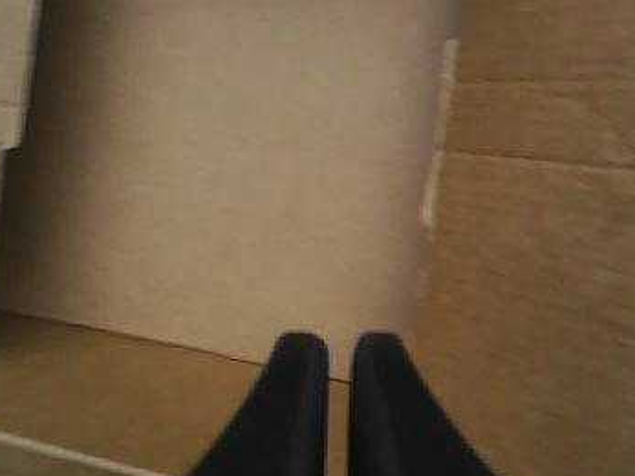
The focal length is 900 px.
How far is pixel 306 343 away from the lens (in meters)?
0.115

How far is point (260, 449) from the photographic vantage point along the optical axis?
0.296ft

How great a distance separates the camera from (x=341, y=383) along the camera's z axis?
280 millimetres

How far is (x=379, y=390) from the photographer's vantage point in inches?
4.02

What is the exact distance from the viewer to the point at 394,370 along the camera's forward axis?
10.7 centimetres

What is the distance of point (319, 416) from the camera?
4.00 inches

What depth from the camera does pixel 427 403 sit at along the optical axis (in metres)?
0.100

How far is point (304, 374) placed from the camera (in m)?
0.106
